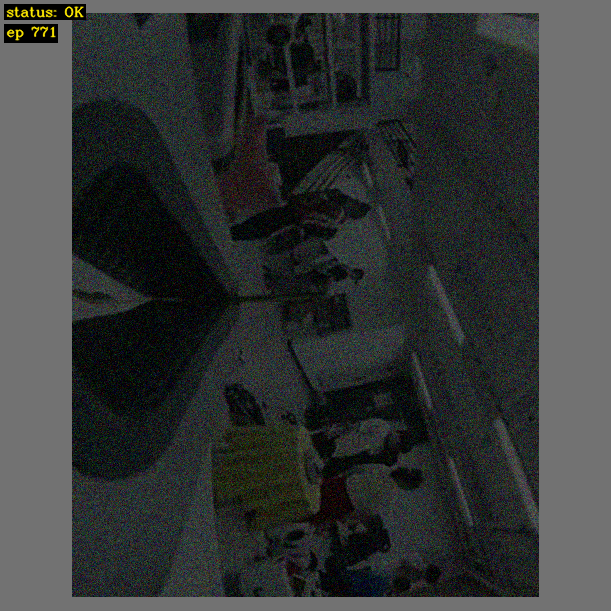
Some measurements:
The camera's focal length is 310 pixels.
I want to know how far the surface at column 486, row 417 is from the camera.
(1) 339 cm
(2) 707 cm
1
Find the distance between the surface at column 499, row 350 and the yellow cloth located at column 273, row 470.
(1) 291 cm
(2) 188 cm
1
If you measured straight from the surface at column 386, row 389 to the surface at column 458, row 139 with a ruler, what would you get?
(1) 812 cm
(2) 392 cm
2
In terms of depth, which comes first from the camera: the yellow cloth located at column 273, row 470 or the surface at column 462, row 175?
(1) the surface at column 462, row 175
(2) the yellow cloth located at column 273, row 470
2
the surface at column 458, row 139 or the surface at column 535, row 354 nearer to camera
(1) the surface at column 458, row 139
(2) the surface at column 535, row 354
2
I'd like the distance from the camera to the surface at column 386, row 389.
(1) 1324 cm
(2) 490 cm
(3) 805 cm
2
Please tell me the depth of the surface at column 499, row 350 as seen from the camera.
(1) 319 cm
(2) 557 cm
1
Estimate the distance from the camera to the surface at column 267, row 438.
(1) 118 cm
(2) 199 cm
2
